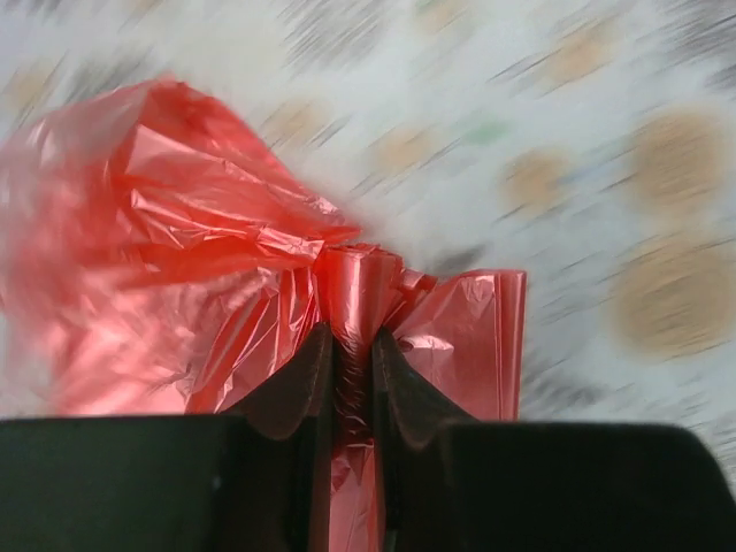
Q: Range to the point at 56,185 in centimetres?
A: Maybe 15.5 cm.
Q: Estimate the camera's range to the point at 437,370. Use centimetres.
A: The depth is 14.3 cm.
Q: Compared with the point at 230,349, is the point at 606,117 farther from the camera? Return a boolean.
A: false
Q: Could you estimate how far the point at 661,251 is from the camera in centimetres?
A: Depth: 13.7 cm.
Q: How far does the camera sit from the point at 139,285 in centimetres?
A: The camera is 15.5 cm from the point at 139,285.
